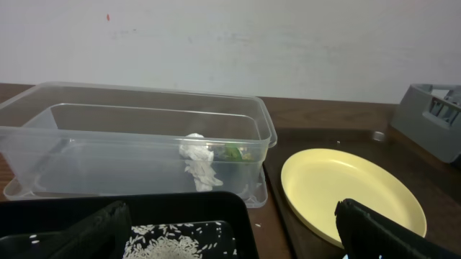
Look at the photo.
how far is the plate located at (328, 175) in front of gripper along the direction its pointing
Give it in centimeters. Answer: 22.6 cm
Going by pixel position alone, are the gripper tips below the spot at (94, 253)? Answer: no
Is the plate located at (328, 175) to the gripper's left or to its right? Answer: right
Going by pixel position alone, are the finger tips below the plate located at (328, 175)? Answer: yes
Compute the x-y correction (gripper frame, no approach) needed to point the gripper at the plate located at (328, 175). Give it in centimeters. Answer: 15.1 cm to the right and 15.4 cm down
